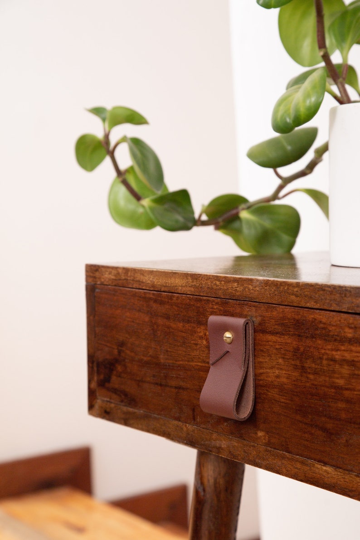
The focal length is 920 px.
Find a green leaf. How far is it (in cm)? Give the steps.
Pixel: (265, 229)
Edges: (222, 232), (299, 226)
Size in the image = √((299 - 222)² + (232 - 226)²) = 77 px
Physical size ≈ 7.5 cm
Depth = focal length × physical size / size in the image = 920 × 7.5 / 77 = 89.6 cm
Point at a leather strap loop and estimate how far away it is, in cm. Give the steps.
Pixel: (230, 369)
Edges: (229, 417), (231, 317)
Size in the image = √((231 - 229)² + (417 - 317)²) = 100 px
Physical size ≈ 7.5 cm
Depth = focal length × physical size / size in the image = 920 × 7.5 / 100 = 69.0 cm
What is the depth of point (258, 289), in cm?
67.7
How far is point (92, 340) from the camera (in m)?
0.846
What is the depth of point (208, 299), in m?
0.719
